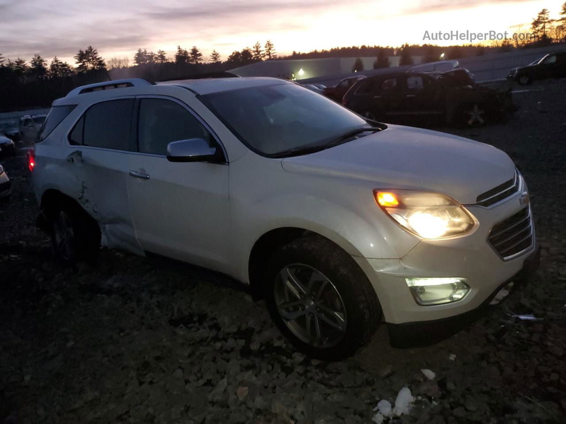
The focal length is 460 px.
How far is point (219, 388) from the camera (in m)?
2.83
